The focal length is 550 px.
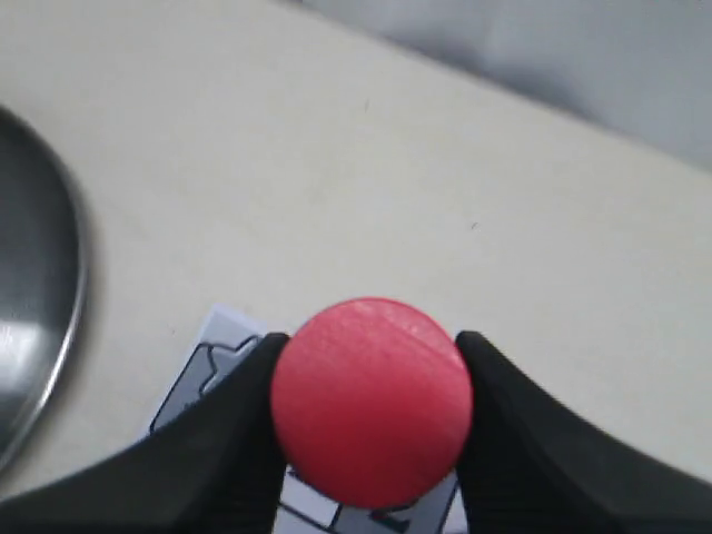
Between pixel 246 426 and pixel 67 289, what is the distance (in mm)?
244

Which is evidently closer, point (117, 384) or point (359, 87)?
point (117, 384)

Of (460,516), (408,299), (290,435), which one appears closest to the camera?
(290,435)

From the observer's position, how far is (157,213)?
31.0 centimetres

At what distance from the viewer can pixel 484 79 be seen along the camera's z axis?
0.346 m

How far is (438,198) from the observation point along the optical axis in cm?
31.5

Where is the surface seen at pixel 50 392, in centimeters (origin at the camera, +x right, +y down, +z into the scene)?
(-14.5, 7.0, 26.4)

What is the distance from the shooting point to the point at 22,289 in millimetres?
288

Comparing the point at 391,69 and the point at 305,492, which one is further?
the point at 391,69

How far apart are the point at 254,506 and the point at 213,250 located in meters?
0.233

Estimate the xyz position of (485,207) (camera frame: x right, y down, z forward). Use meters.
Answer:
(0.075, -0.022, 0.313)

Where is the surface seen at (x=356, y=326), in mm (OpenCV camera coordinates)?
(0, 14, 97)

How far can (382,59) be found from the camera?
34.8cm

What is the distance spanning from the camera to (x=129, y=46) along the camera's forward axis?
0.350 m

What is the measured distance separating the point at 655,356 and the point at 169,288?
0.256 m

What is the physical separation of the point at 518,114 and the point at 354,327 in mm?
275

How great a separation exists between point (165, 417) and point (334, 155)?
16.8 cm

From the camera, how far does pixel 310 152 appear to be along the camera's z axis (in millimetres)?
324

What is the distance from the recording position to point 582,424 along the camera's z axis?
0.262 feet

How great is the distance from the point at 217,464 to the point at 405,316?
0.142 ft

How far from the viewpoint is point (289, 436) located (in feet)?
0.295

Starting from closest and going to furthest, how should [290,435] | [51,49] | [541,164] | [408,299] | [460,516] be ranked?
[290,435], [460,516], [408,299], [541,164], [51,49]
